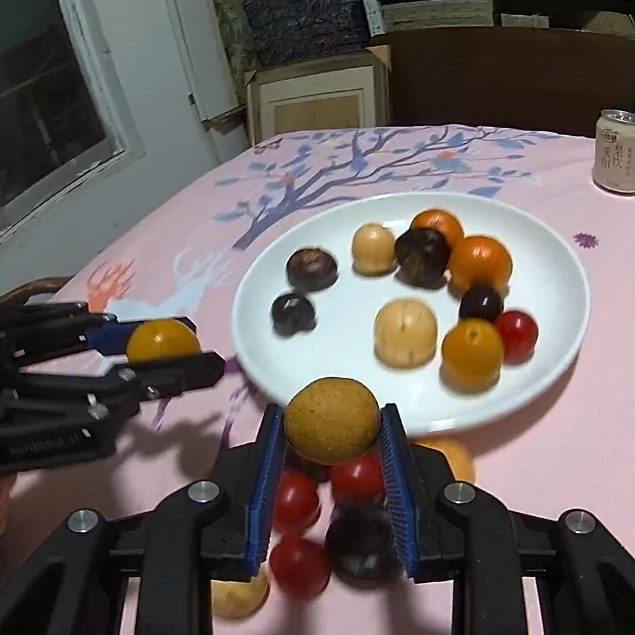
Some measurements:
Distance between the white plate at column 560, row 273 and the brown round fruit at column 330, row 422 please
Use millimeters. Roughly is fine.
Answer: 235
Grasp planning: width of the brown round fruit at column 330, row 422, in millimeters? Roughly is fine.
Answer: 28
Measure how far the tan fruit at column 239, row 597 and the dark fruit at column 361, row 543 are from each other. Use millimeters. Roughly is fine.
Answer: 63
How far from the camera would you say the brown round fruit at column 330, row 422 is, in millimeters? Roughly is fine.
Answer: 110
